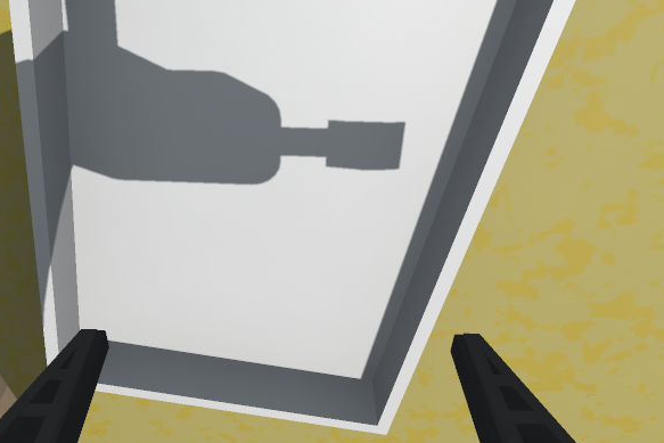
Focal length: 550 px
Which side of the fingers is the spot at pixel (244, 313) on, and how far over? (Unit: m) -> Left 0.015 meters.
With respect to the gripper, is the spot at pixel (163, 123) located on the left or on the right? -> Left.
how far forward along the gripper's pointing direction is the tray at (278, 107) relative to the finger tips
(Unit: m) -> 0.079 meters.
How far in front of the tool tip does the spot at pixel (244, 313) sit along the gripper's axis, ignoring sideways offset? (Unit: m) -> 0.080 meters.
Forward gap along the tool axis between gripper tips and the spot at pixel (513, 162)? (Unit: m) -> 0.078 meters.
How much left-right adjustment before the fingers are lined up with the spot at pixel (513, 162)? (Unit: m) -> Right 0.086 meters.
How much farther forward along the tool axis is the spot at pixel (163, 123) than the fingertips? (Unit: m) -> 0.081 meters.
